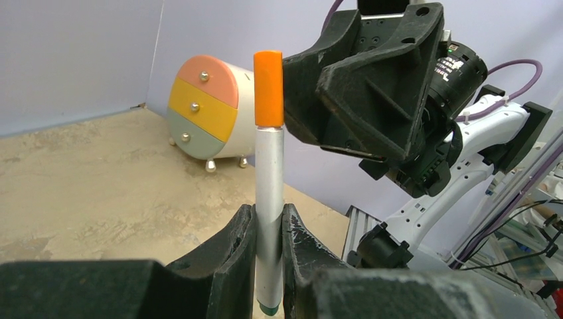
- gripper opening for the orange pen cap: 1.1 centimeters.
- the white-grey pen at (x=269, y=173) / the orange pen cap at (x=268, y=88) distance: 3.5 centimeters.
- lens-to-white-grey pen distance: 12.3 centimeters.
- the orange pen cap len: 3.0 centimeters.
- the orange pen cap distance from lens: 11.6 centimeters.
